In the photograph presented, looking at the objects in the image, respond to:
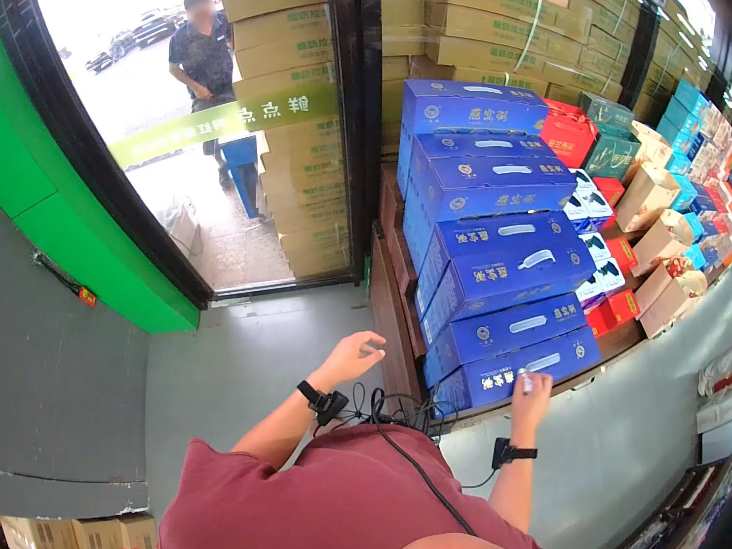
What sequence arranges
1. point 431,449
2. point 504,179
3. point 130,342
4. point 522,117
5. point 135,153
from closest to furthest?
point 431,449
point 504,179
point 522,117
point 135,153
point 130,342

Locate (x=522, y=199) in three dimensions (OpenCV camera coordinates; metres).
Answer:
(0.359, -0.165, 0.610)

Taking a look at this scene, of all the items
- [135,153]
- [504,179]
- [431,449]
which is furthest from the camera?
[135,153]

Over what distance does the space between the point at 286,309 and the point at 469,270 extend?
4.216 ft

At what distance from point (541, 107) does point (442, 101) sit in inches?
11.67

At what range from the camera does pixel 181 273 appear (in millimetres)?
1233

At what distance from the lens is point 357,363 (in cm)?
53.5

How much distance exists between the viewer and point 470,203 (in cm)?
60.0

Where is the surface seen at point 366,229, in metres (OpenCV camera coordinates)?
(0.002, -0.187, 1.258)

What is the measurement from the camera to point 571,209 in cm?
72.2

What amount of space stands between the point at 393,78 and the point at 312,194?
23.00 inches

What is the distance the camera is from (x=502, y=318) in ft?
2.084

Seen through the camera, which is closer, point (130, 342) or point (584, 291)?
point (584, 291)

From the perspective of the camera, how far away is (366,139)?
87.6cm

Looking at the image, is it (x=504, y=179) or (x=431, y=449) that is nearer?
(x=431, y=449)

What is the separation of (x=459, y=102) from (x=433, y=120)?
3.02 inches

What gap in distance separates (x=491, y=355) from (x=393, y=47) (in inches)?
37.80

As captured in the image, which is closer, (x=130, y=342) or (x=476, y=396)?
(x=476, y=396)

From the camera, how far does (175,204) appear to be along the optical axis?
155.7 centimetres

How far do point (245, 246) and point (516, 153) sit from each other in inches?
65.92

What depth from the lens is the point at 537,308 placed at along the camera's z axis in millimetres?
649

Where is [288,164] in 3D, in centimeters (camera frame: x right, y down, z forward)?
(-47.7, -69.7, 178.0)

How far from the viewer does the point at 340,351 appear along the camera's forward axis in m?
0.542
